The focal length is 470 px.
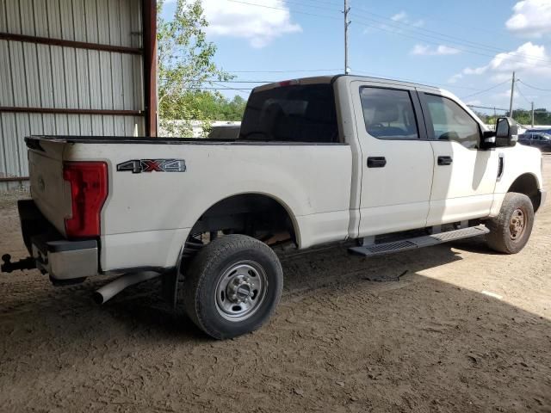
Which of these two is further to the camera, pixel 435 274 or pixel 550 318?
pixel 435 274

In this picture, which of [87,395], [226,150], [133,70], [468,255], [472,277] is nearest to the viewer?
[87,395]

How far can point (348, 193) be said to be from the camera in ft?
14.0

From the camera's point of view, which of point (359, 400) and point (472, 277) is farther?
point (472, 277)

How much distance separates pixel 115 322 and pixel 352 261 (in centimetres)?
301

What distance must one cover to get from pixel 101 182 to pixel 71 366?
133 centimetres

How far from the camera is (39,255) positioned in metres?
3.36

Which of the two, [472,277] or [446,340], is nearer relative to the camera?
[446,340]

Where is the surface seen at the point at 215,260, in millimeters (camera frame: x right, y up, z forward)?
(-448, -402, 3488)

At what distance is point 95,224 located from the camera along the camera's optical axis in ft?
9.86

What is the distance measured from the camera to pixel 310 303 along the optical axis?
4496 mm

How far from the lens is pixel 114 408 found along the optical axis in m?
2.77

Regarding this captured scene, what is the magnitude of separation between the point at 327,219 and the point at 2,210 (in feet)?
24.0

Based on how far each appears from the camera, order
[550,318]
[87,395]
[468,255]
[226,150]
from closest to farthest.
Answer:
[87,395] → [226,150] → [550,318] → [468,255]

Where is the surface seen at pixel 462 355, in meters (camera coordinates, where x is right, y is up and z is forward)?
(1.40, -1.12, 3.50)

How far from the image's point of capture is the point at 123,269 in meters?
3.16

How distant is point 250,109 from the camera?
217 inches

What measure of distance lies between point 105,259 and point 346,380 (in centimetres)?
180

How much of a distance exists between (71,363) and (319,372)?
1.75m

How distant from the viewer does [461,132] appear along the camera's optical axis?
5.39m

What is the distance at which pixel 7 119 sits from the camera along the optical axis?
10539 mm

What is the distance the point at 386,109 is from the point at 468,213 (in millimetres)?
1776

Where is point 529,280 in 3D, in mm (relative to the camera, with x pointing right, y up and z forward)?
(2839, -834, 5223)
